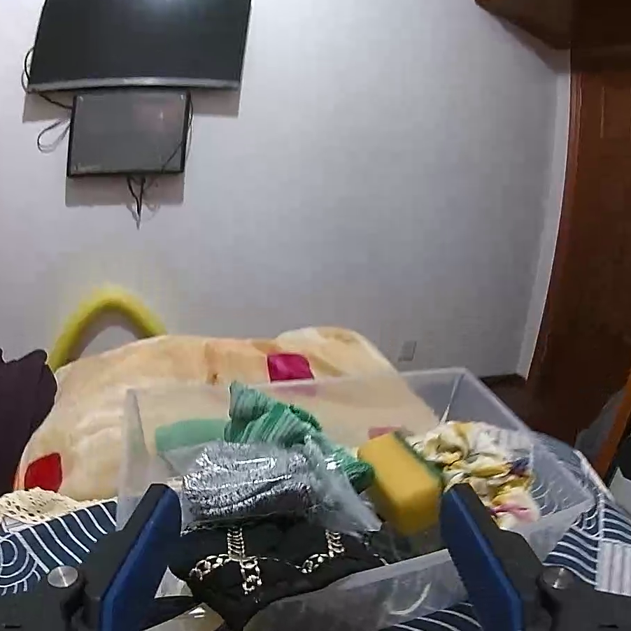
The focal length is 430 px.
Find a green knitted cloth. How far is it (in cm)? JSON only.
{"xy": [259, 417], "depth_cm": 26.4}
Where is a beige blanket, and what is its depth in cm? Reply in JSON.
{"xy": [80, 417], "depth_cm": 57.9}
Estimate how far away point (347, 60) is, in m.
1.316
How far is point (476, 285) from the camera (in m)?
1.986
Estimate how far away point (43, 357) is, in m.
0.753
